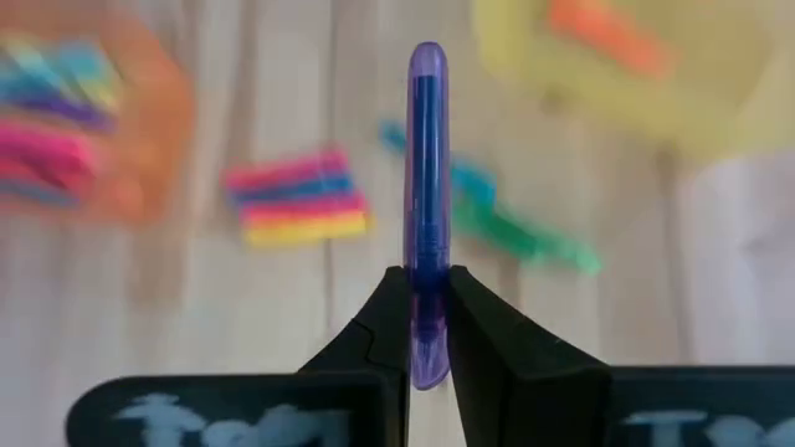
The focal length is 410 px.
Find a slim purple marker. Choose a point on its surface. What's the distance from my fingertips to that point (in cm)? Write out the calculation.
Where the fingertips would meet: pixel (433, 288), depth ≈ 10.9 cm
Slim purple marker: pixel (426, 225), depth ≈ 9.8 cm
Forward = object depth − fingertip depth = 9.8 − 10.9 = -1.1 cm
Right of the fingertips ≈ -0.3 cm
Down from the fingertips ≈ -1.7 cm
Total distance = √(forward² + right² + down²) = √((-1.1)² + (-0.3)² + (-1.7)²) = 2.0 cm
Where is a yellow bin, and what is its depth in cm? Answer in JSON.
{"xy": [716, 109], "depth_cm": 24.9}
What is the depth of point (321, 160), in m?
0.27
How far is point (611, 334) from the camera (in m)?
0.23
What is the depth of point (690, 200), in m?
0.24
